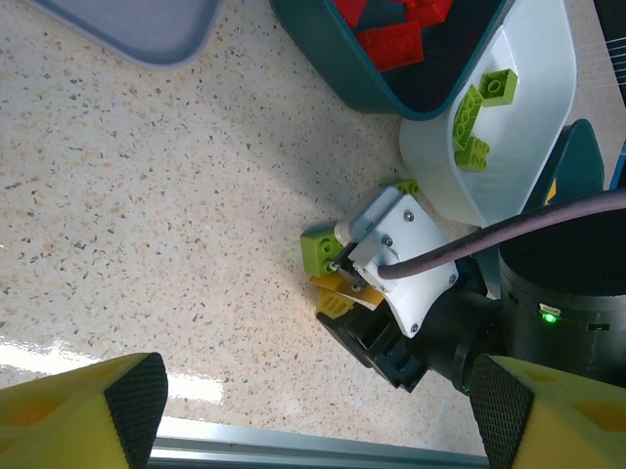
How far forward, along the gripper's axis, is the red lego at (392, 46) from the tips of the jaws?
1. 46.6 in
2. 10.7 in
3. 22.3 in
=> 2.
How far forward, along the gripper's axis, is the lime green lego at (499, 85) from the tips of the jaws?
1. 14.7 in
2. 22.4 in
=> 1.
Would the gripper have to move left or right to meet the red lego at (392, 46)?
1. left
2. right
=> 2.
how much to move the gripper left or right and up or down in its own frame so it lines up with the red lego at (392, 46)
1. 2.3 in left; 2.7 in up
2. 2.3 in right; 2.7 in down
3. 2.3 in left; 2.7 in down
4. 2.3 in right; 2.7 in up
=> 4.
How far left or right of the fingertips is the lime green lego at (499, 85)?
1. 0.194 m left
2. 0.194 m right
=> 2.
